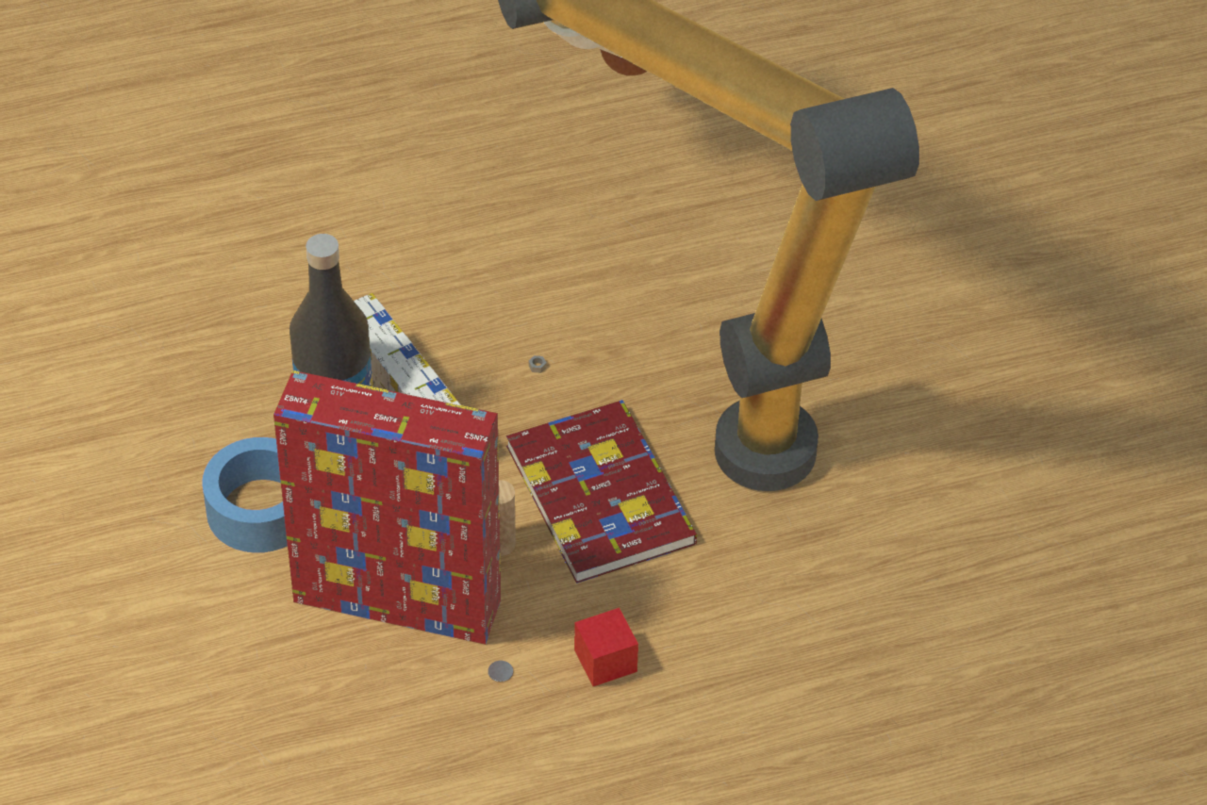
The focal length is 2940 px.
Based on this photo, what's the distance between the coin at pixel 500,671 and the book at pixel 601,491 (m)? Answer: 0.23
what is distance between the block at pixel 605,647 and the box at pixel 390,505
Measure in m. Answer: 0.25
Give me the direct distance from the point at 509,779 to the point at 868,329. Measure in m. Answer: 0.67
Length of the straight line joining the point at 606,439 and the point at 322,270 (m)? Answer: 0.38
